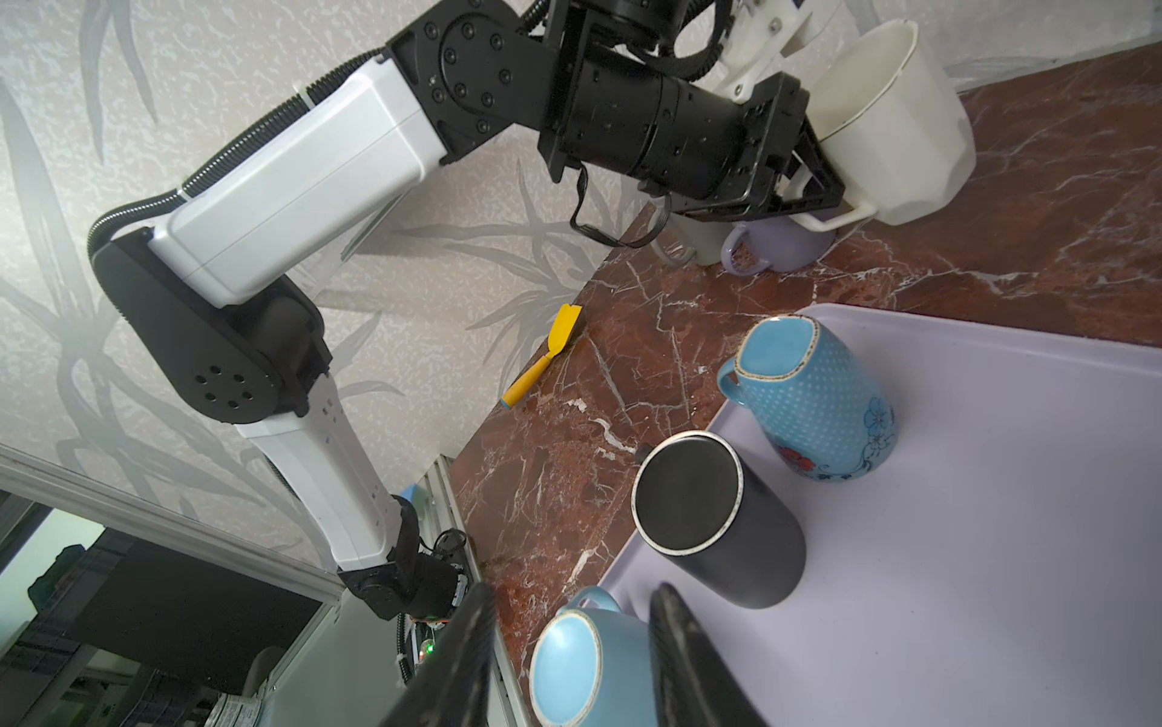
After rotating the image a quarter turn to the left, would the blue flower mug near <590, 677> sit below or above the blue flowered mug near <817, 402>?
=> Below.
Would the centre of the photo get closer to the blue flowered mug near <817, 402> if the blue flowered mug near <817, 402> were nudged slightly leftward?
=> Yes.
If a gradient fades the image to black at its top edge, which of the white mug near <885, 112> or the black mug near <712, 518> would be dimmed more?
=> The white mug.
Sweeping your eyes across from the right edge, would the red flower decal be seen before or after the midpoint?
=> Before.
